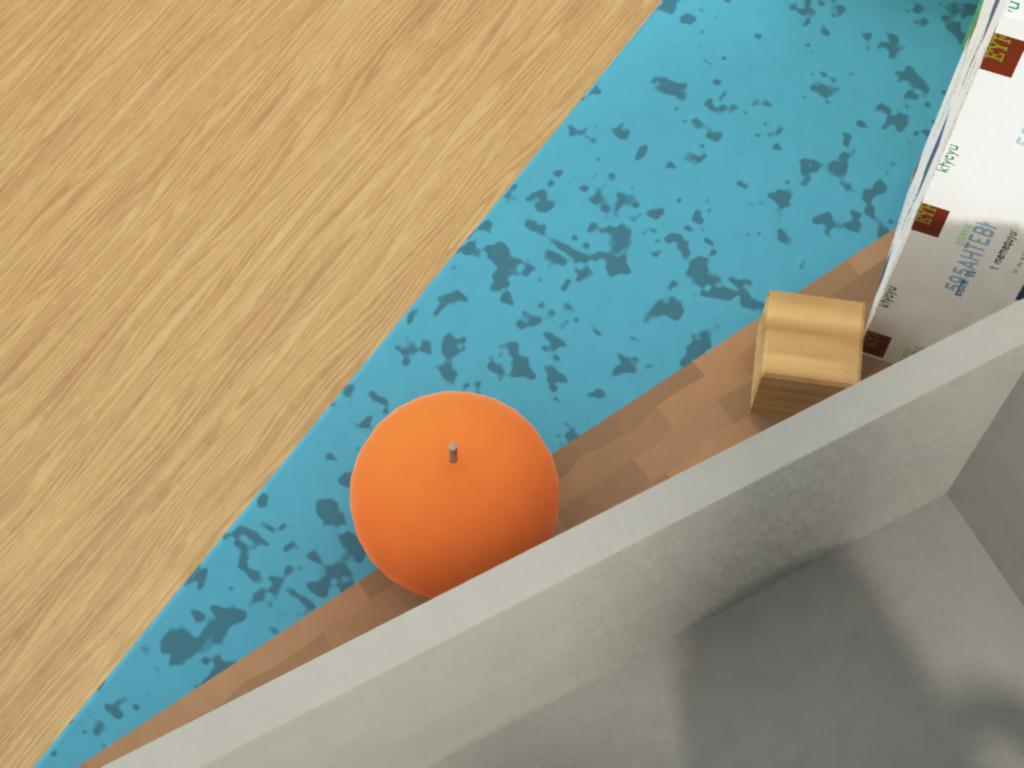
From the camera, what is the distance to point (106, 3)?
1769 millimetres

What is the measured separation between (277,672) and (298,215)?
3.775ft

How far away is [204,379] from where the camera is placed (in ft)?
5.267

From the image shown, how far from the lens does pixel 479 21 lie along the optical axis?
1766 millimetres

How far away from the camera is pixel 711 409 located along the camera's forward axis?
0.594m

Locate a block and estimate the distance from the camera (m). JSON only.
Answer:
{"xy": [805, 352], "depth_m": 0.569}

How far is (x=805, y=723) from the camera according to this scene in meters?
0.549

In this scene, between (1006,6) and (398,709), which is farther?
(398,709)

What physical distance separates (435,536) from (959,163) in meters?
0.177

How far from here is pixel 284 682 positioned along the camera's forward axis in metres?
0.432

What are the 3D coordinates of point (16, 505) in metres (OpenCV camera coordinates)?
(-0.419, 0.103, 1.555)

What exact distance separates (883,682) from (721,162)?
0.189 m

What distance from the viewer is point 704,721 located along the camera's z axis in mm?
549

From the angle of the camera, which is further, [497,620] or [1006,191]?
[1006,191]

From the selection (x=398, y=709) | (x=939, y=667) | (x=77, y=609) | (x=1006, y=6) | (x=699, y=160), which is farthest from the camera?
(x=77, y=609)

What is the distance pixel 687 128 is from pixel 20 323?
1.104 meters

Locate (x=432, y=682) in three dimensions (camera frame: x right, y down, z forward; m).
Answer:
(-0.020, 0.075, 0.464)

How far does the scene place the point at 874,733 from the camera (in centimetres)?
54.8
